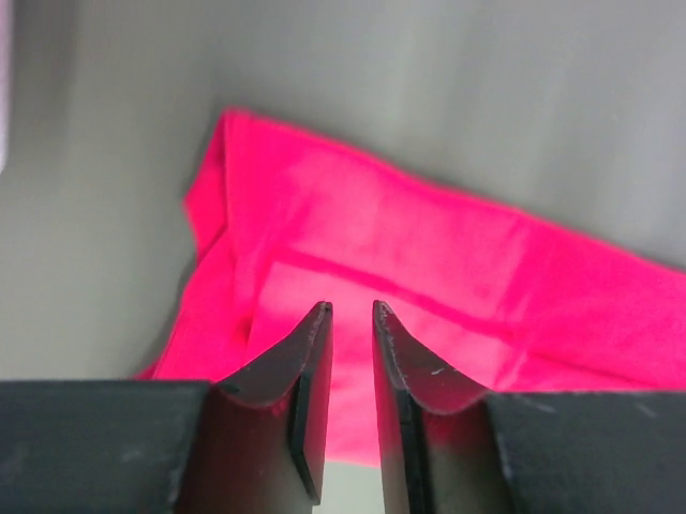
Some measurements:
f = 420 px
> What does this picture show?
A bright pinkish-red piece of fabric lies on a plain grey surface beneath the two dark jaws of a gripper, with a pale edge of something at the far left.
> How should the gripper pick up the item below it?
Pinch a raised fold and lift gently.
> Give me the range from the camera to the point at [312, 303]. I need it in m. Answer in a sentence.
The point at [312, 303] has a depth from the camera of 0.248 m.
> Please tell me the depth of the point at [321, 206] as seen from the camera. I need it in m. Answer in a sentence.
From the lens, the point at [321, 206] is about 0.240 m away.
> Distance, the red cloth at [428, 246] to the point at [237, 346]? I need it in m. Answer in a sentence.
Measured in 3D, the distance from the red cloth at [428, 246] to the point at [237, 346] is 0.133 m.
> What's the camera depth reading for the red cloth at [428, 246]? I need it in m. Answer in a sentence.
Looking through the camera, the red cloth at [428, 246] is about 0.259 m away.
